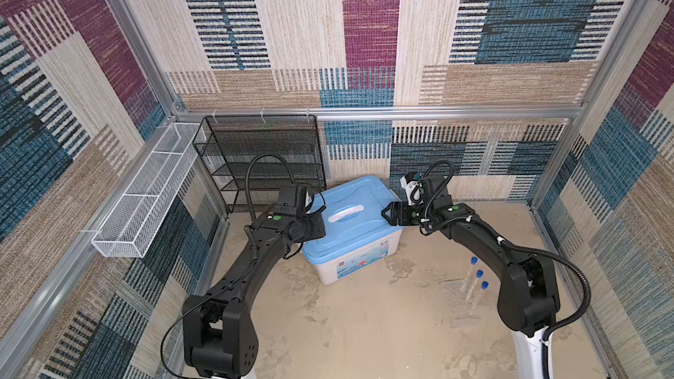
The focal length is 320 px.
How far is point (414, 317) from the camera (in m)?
0.951
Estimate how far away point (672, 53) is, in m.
0.707
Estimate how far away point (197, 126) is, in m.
0.913
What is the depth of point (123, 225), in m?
0.716
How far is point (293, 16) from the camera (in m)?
0.782
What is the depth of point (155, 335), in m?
0.853
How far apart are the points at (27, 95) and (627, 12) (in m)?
1.276
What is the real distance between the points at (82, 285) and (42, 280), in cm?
8.9
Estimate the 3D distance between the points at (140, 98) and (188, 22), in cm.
22.7
